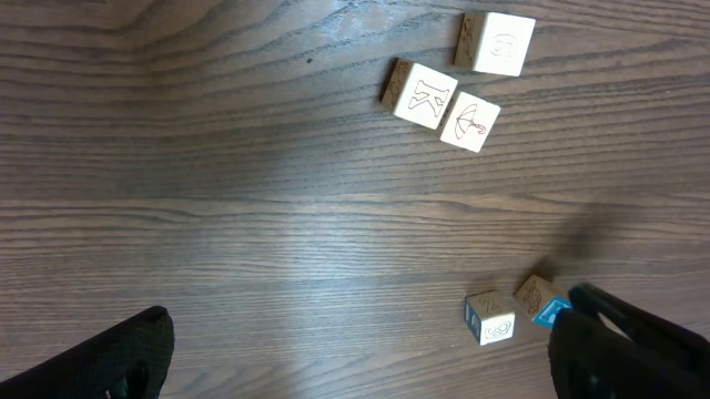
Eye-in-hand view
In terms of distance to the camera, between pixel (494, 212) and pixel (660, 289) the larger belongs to pixel (660, 289).
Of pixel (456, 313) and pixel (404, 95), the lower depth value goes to pixel (404, 95).
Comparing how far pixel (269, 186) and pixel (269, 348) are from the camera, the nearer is pixel (269, 186).
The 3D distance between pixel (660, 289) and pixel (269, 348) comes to 398 millimetres.
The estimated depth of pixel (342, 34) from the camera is 207 millimetres.
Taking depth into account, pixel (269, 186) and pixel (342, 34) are 104 millimetres apart.
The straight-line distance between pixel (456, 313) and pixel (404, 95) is 215 millimetres.
